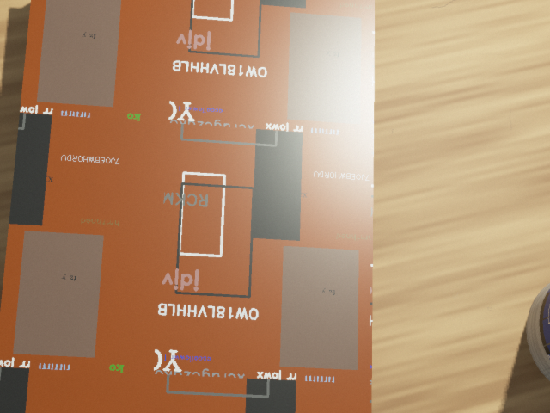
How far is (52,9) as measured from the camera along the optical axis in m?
0.422

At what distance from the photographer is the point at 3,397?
0.382 m

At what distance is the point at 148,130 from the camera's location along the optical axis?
413 mm

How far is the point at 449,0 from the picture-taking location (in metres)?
0.472

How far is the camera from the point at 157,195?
40.7 cm

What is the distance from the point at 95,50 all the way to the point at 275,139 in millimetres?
75

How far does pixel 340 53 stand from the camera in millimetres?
431

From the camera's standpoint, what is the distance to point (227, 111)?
0.419 m

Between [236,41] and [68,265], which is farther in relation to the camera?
[236,41]

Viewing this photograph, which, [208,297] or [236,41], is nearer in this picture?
[208,297]

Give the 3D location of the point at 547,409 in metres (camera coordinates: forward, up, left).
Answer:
(0.431, -0.077, -0.104)

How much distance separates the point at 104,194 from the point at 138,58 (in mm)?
54

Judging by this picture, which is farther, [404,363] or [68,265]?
[404,363]

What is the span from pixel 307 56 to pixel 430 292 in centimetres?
10.3

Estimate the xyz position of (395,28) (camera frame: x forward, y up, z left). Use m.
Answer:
(0.466, 0.073, -0.050)

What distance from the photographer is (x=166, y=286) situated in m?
0.399

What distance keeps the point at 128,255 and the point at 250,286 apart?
0.045 m

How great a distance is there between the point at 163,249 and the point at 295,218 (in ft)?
0.161

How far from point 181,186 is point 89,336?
6.3cm

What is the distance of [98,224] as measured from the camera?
15.83 inches

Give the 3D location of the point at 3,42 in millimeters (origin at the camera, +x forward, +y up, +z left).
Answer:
(445, 65, 107)
